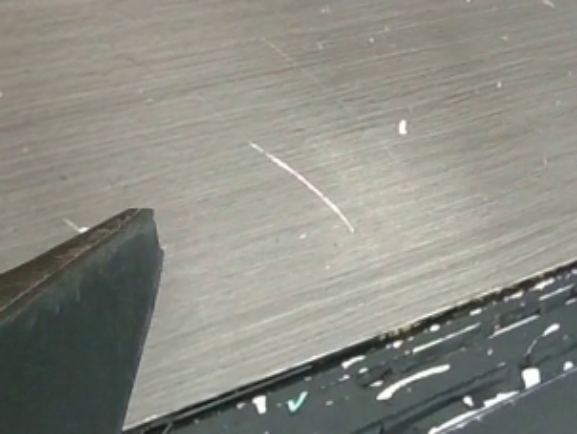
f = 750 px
In terms of distance to the camera, between point <222, 341> and point <505, 16> the larger belongs to point <505, 16>.
A string stretched from point <505, 16> to point <222, 341> would measure 11.0 inches.
Between point <530, 276> and point <64, 146>, the nearer to the camera turns out to be point <64, 146>.
Measured in 3D, the distance from point <320, 337> to point <530, 276> is 5.9 inches.
